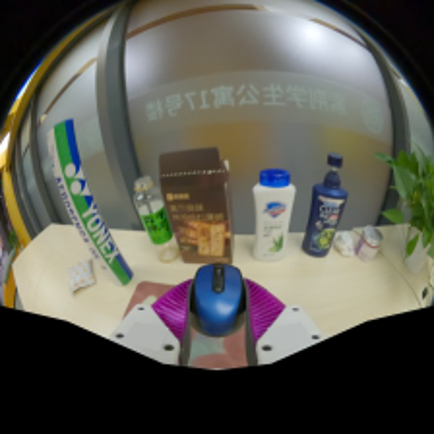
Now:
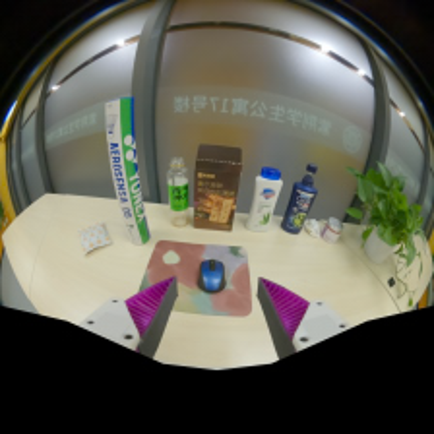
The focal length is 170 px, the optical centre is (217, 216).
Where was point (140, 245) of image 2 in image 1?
[121, 286]
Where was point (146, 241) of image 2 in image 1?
[127, 282]
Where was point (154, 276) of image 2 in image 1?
hidden
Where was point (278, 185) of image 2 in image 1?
[288, 193]
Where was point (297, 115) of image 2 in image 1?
[300, 93]
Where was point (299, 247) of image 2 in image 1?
[327, 276]
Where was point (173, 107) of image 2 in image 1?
[146, 116]
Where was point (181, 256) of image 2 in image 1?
hidden
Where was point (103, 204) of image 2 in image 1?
hidden
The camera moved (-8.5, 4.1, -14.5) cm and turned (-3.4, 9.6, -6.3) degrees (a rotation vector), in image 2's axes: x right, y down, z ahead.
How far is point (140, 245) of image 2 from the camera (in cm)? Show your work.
In image 1: (121, 286)
Lens distortion: too large to triangulate
Depth by eye ~ 44.9 cm
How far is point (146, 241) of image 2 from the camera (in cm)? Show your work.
In image 1: (127, 282)
Lens distortion: too large to triangulate
Depth by eye ~ 45.6 cm
